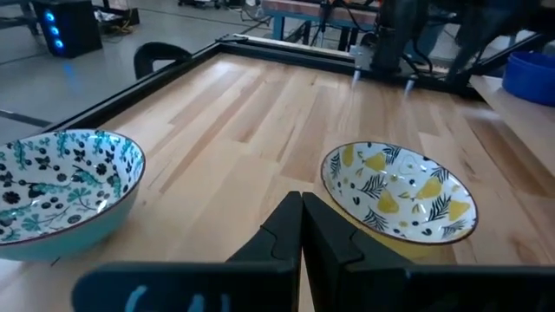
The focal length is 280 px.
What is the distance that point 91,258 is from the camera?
20.1 cm

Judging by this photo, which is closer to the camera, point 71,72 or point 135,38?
point 71,72

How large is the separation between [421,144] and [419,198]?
0.160 meters

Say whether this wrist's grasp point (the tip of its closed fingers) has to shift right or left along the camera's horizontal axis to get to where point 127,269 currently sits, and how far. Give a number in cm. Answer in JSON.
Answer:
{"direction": "left", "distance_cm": 2.8}

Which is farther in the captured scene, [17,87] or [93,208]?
[17,87]

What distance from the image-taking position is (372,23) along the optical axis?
1428 millimetres

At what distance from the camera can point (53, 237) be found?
15.5 centimetres

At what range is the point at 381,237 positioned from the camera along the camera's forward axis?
0.182 m

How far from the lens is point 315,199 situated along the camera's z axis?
9.8cm

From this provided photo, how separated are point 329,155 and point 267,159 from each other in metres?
0.100

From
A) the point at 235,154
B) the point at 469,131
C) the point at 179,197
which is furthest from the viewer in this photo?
the point at 469,131

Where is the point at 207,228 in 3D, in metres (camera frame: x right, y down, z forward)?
(-0.060, 0.058, 0.236)

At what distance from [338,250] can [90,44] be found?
3886mm

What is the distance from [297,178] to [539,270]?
10.47 inches

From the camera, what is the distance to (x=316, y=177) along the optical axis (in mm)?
307

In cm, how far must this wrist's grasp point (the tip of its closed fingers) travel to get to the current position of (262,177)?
19.1

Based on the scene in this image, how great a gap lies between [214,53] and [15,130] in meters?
1.955

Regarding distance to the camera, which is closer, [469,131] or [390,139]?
[390,139]

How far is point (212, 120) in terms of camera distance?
38.3cm

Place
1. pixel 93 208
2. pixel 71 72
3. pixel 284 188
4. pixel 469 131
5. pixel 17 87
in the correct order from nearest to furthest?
pixel 93 208, pixel 284 188, pixel 469 131, pixel 17 87, pixel 71 72

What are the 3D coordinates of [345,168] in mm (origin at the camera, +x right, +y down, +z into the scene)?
(61, 9, 260)

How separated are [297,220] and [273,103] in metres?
0.380

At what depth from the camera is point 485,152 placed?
0.387 m

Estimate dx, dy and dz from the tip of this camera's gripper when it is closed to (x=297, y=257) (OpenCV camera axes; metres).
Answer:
(-0.006, 0.002, -0.050)

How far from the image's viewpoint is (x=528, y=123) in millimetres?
370

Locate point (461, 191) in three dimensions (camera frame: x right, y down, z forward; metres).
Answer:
(0.147, 0.026, 0.224)

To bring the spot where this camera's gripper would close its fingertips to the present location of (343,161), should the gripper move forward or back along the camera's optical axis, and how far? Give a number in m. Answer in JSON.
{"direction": "forward", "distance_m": 0.148}
